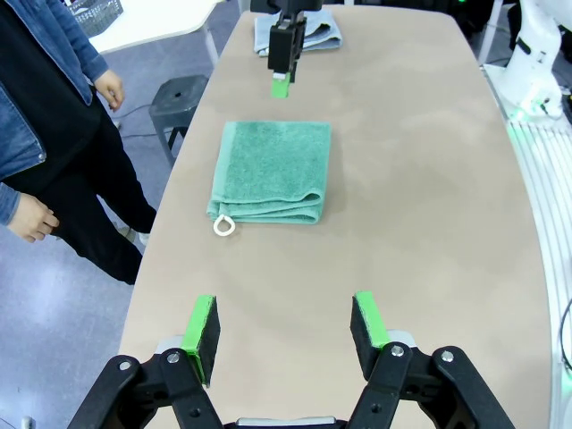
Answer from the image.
(1) Is the blue towel located at (327, 36) less than 860 millimetres away from where the picture was taken?
Solution: Yes
(2) How far away does the green towel located at (272, 172) sit from the point where this was shot? Answer in mm.
Solution: 494 millimetres
(3) Compute the depth of the spot at pixel (411, 130) in camera coordinates. Answer in mm.
Solution: 506 millimetres
(4) The spot at pixel (446, 365) is it farther from camera than the spot at pixel (53, 311)?
Solution: No
(5) distance from the blue towel located at (327, 36) to the green towel located at (272, 172)? Answer in mm.
Solution: 369 millimetres
(6) Report the point-to-point distance between the spot at pixel (411, 130) and the spot at pixel (330, 337). Answer in mm.
Solution: 359 millimetres
(7) In this picture, how far from the camera is the spot at pixel (297, 369)? Answer in mm.
Solution: 357 millimetres
